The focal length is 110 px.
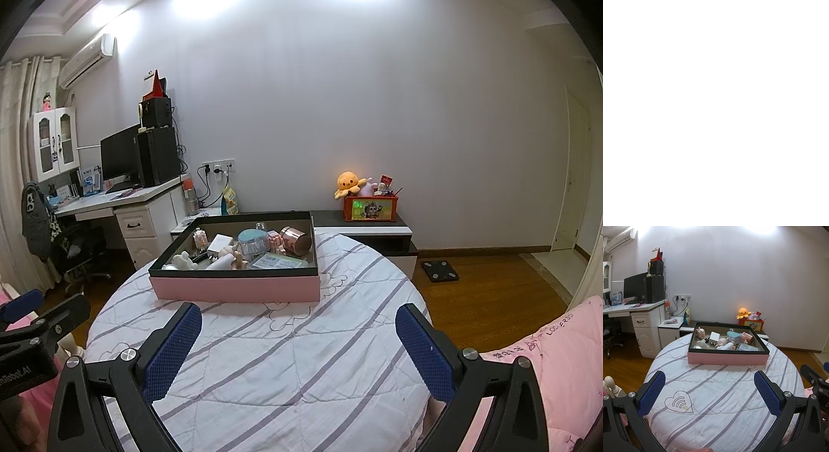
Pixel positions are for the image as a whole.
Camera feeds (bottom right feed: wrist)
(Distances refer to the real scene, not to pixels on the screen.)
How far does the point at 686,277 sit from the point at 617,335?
1.59 meters

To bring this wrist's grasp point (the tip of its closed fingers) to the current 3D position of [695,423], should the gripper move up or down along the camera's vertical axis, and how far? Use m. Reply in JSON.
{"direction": "down", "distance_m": 0.138}

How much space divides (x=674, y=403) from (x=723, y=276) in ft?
4.97

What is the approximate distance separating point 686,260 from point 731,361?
1.52 m

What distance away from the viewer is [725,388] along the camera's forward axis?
10.54 inches

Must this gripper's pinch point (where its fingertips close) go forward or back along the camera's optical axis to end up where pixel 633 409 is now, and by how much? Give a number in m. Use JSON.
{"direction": "back", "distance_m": 0.088}

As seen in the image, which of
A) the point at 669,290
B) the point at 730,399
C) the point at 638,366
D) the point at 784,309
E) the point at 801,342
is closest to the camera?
the point at 730,399

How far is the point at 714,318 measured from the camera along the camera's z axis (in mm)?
1602

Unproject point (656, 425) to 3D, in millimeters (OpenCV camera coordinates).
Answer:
(-124, 187, 146)

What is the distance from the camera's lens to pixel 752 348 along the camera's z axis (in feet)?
1.28

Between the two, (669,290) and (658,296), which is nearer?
(658,296)

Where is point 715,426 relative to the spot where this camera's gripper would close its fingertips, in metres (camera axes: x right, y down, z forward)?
(0.012, 0.145, 0.037)

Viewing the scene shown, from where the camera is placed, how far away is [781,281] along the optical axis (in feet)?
4.20

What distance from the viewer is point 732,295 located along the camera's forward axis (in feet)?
4.70

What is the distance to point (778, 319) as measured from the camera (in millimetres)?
1584

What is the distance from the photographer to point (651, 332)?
1.12 metres

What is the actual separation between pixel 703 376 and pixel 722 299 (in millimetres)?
1357

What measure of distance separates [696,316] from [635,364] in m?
1.16

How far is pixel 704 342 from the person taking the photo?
14.41 inches

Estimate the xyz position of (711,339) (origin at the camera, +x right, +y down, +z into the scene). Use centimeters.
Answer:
(-1.8, 0.3, 43.7)

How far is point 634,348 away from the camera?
141.6 cm

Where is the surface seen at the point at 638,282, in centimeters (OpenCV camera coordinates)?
(-114.7, -87.2, 112.4)

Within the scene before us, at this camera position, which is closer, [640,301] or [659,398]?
[659,398]

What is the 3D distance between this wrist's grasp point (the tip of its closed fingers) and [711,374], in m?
0.19

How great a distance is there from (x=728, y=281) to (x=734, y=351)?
1322mm

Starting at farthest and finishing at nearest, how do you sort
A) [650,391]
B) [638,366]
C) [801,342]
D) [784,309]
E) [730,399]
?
[801,342]
[784,309]
[638,366]
[730,399]
[650,391]

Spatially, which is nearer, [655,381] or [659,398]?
[655,381]
